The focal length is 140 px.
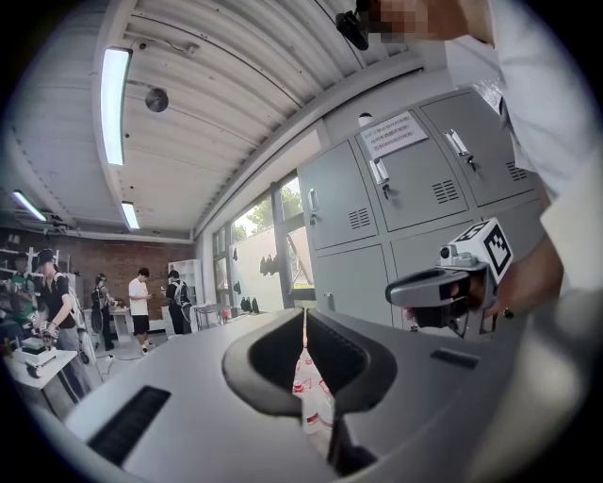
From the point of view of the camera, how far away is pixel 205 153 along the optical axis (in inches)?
56.92

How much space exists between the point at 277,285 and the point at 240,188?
1532 mm

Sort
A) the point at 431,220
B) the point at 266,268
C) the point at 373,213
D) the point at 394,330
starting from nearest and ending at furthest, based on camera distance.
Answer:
1. the point at 394,330
2. the point at 431,220
3. the point at 373,213
4. the point at 266,268

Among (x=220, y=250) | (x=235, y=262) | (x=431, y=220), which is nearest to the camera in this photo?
(x=431, y=220)

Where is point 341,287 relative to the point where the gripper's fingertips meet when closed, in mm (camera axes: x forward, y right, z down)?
(391, 131, 119)

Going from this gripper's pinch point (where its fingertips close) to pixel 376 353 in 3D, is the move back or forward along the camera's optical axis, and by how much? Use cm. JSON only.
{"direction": "back", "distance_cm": 6.2}

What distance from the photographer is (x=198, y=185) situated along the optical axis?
6.456ft

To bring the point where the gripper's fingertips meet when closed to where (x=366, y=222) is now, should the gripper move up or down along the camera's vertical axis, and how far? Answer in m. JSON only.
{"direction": "up", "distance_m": 0.116}

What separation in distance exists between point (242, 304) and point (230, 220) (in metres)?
1.707

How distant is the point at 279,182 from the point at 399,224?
181.3 centimetres

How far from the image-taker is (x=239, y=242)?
2.522 meters

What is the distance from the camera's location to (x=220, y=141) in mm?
1364

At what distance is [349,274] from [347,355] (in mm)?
454

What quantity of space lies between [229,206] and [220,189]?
36.2cm

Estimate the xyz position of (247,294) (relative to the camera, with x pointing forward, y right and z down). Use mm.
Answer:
(2259, -966, 933)

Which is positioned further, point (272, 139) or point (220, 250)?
point (220, 250)

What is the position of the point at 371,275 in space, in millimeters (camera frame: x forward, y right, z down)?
(438, 224, 118)

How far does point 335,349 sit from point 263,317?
5.3 cm

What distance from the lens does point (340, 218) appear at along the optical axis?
20.67 inches

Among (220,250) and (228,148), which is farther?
(220,250)

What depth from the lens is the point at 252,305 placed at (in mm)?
2114

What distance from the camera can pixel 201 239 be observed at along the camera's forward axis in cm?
321.3

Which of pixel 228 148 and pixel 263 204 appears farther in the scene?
pixel 263 204

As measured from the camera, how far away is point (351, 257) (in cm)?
48.6

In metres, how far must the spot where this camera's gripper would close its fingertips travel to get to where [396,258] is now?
0.397

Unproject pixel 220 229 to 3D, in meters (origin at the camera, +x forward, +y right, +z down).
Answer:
(3.168, -2.036, -0.260)

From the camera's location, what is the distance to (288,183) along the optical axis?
181.2 centimetres
